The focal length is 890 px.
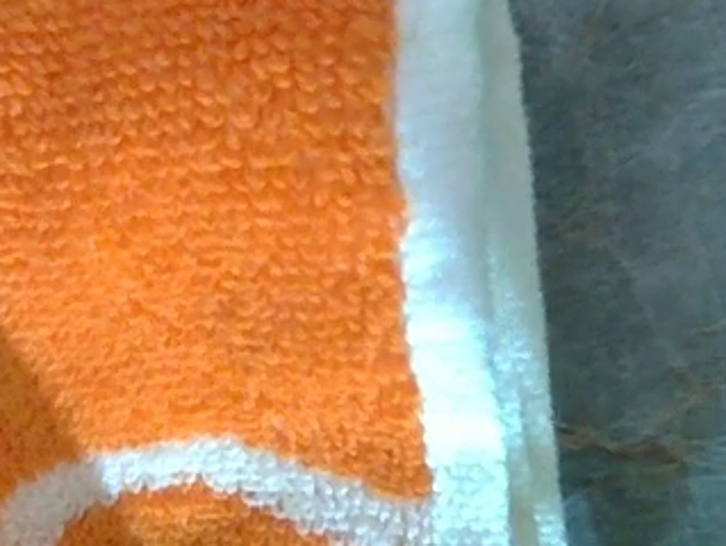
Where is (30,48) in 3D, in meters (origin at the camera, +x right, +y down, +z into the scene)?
(-0.029, -0.019, 0.078)

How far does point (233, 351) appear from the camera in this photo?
77mm

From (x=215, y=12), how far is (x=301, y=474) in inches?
1.56

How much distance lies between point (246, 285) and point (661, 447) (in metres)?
0.05

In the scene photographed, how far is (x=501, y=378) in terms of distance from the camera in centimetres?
7.2

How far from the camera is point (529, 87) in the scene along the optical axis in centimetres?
8.7

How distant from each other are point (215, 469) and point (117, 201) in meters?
0.03

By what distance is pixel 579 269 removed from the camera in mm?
90

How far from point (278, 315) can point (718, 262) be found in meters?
0.04

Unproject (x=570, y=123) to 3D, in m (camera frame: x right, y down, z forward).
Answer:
(0.020, -0.015, 0.087)

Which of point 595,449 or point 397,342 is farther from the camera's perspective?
point 595,449

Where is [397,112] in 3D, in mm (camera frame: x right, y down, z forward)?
(3, -13, 70)

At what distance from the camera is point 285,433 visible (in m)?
0.08

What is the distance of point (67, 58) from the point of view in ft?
0.25

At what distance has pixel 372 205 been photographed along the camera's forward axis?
0.232ft

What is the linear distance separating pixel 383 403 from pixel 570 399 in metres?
0.03

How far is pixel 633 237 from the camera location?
3.48 inches

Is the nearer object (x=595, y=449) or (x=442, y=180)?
(x=442, y=180)

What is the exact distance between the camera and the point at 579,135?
8.7 cm

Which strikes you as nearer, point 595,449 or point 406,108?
point 406,108
